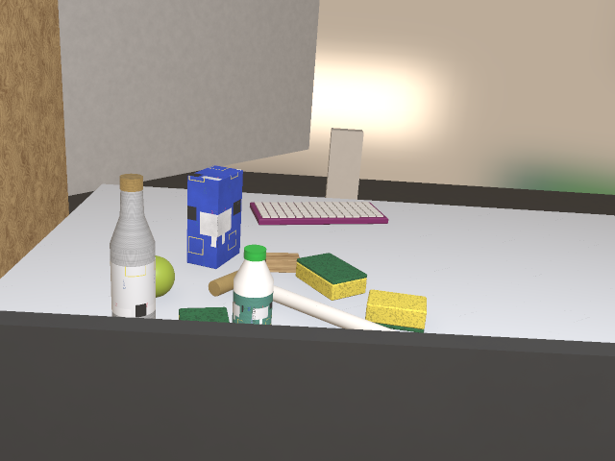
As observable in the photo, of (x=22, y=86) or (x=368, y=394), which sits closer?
(x=368, y=394)

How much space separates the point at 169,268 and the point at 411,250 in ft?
1.747

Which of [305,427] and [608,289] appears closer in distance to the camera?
[305,427]

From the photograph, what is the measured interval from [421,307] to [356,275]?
0.147m

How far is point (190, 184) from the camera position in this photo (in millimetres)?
1132

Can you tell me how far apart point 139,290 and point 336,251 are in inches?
20.13

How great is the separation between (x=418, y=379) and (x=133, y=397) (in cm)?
19.8

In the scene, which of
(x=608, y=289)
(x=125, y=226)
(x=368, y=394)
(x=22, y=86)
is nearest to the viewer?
(x=368, y=394)

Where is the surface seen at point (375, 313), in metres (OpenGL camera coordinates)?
(0.103, -0.127, -0.987)

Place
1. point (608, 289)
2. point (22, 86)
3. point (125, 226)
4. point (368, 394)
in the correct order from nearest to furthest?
point (368, 394) → point (125, 226) → point (608, 289) → point (22, 86)

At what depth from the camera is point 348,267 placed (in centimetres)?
112.2

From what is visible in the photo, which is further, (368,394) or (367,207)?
(367,207)

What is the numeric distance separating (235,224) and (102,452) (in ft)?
2.507

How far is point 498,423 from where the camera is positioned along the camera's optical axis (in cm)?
46.1

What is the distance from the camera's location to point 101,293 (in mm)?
1038

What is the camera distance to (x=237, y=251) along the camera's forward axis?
4.058ft

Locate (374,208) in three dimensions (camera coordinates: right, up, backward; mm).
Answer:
(159, 51, -1533)

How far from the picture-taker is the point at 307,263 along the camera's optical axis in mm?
1126

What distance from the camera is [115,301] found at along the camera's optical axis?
0.880 m

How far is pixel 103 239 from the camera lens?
1.265 metres

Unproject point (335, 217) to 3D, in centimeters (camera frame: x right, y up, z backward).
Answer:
(6.4, 2.9, -145.8)

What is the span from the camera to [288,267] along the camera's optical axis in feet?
3.834

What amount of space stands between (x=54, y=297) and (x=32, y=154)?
51.3cm
